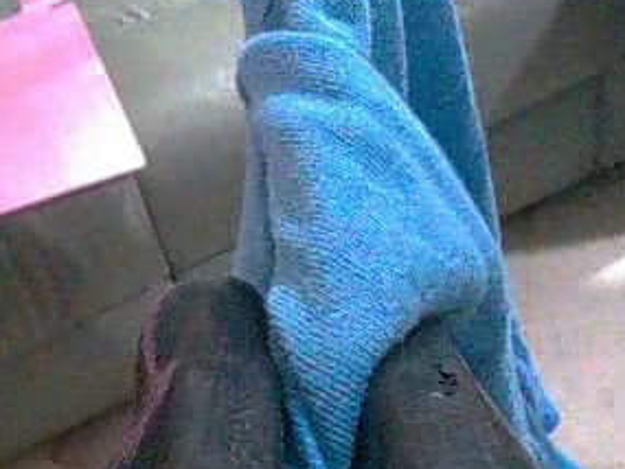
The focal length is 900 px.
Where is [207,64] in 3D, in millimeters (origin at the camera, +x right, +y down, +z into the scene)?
(-98, -156, 828)

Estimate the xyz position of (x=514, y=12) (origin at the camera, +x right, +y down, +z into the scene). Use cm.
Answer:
(18.7, -20.8, 87.0)

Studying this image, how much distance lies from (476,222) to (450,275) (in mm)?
14

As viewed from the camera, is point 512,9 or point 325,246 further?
point 512,9

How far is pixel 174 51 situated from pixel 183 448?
82.1 centimetres

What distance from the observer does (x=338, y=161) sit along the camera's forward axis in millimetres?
91

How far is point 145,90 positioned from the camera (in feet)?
2.69

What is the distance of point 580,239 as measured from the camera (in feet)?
3.53

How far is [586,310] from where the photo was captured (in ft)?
3.30

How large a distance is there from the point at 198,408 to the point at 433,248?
0.03 meters

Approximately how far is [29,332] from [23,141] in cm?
17.7

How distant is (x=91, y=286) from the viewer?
81.3cm

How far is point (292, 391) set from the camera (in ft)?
0.24

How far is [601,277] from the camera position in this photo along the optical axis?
103.4 centimetres

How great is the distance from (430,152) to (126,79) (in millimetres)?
773

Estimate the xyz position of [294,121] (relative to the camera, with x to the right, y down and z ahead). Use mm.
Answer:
(-2, -12, 98)

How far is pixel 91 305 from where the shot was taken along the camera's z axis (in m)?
0.83

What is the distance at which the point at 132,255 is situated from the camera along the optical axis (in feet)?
2.67

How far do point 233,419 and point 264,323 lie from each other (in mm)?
14
